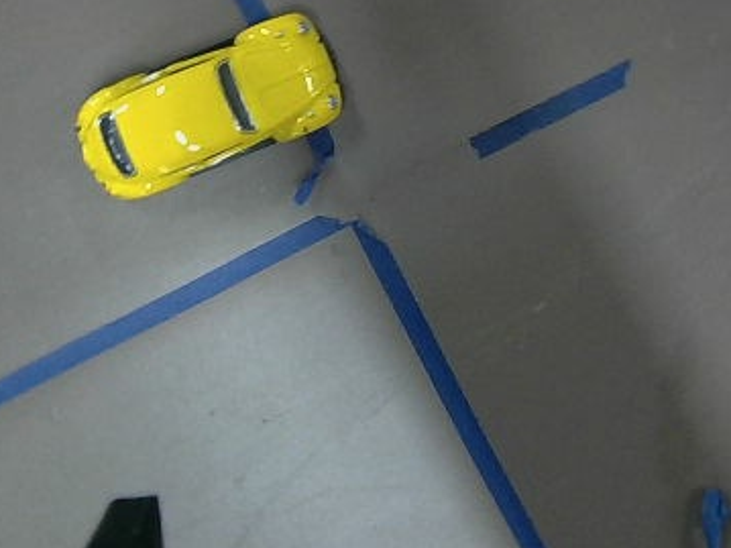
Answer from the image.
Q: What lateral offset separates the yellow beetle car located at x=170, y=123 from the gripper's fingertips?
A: left by 0.09 metres
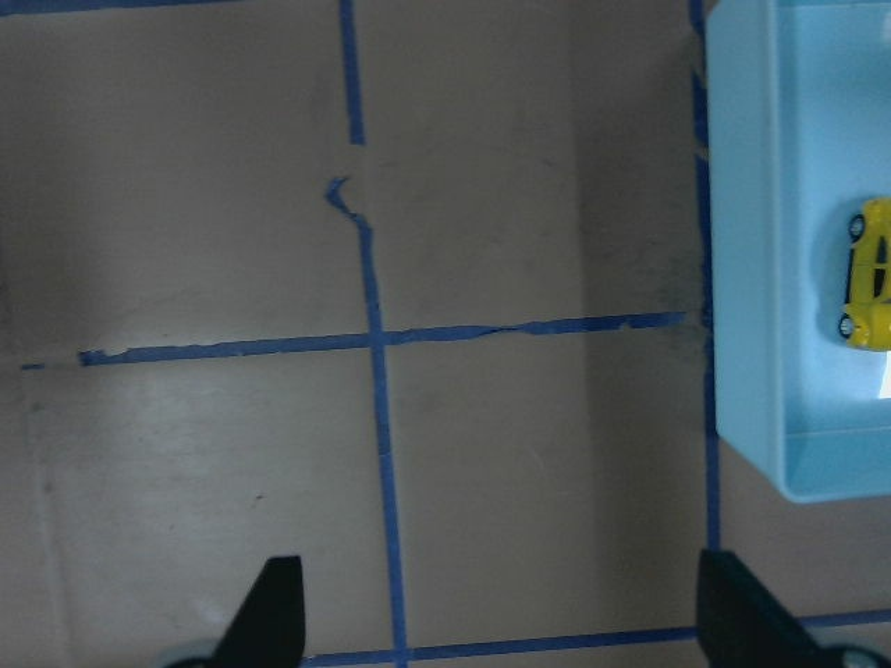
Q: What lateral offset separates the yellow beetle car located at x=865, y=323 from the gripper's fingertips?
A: right by 0.27 metres
